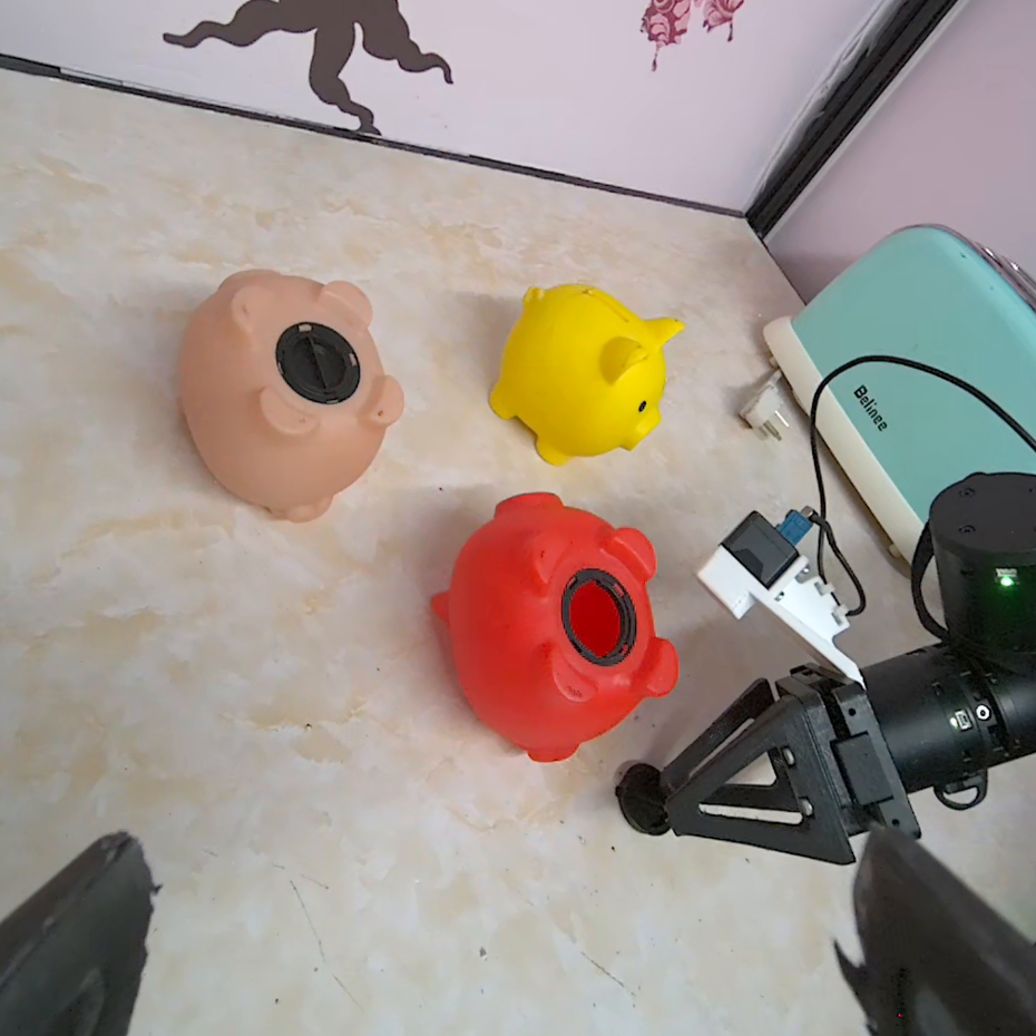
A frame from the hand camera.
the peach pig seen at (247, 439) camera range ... 35.7 cm
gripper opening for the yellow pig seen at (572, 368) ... 10.9 cm
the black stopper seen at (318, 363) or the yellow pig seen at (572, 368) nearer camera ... the black stopper
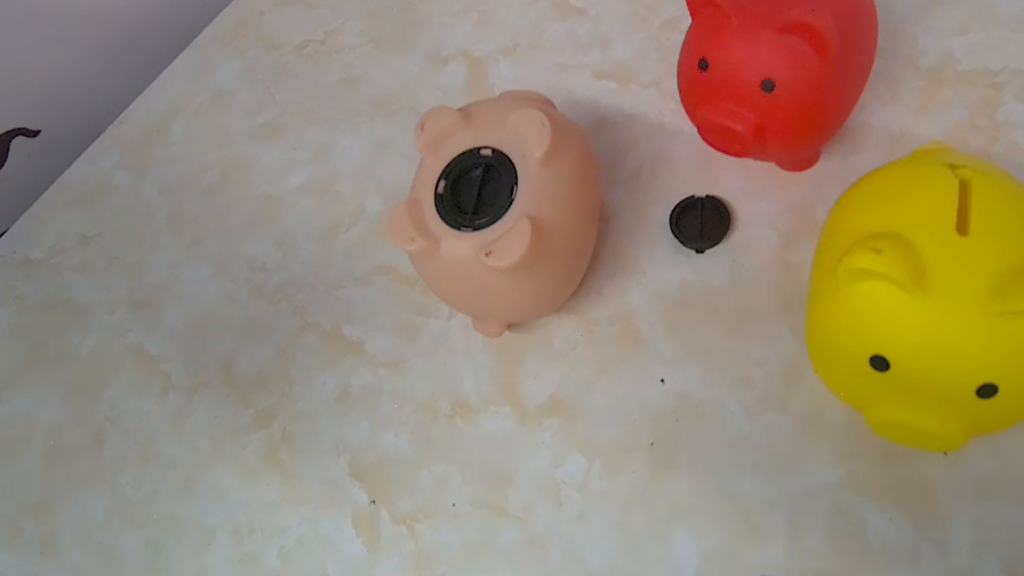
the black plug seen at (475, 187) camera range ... 33.2 cm
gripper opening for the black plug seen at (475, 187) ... 4.2 cm
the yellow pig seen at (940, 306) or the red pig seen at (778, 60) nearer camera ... the yellow pig
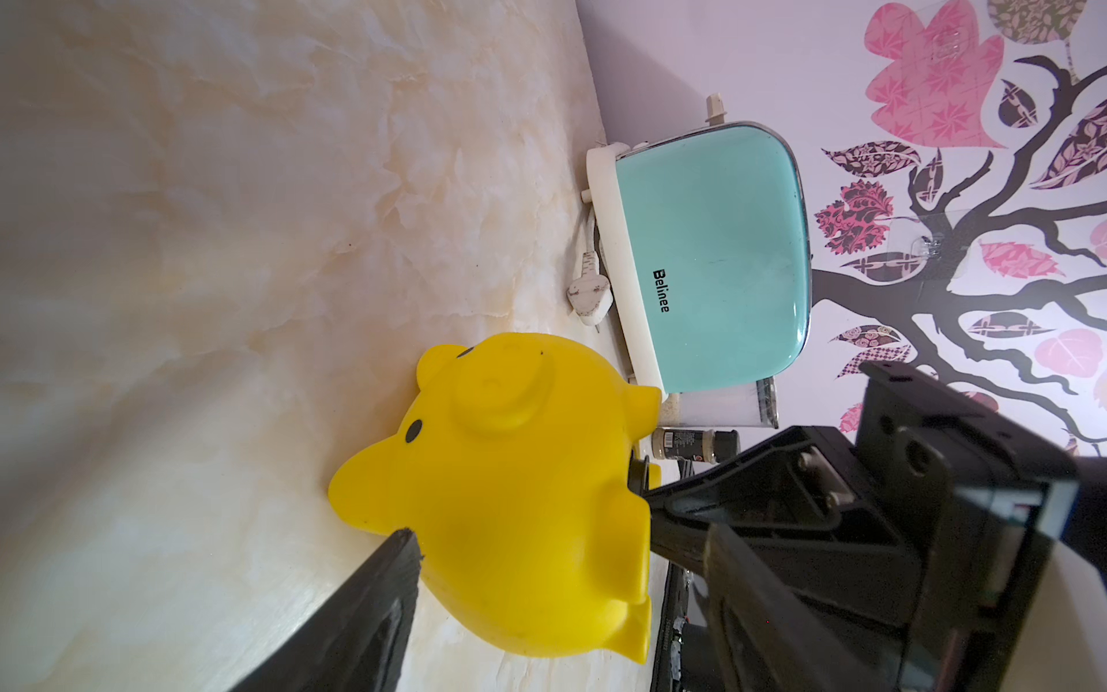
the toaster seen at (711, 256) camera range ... 38.3 cm
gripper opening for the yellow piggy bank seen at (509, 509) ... 11.2 cm
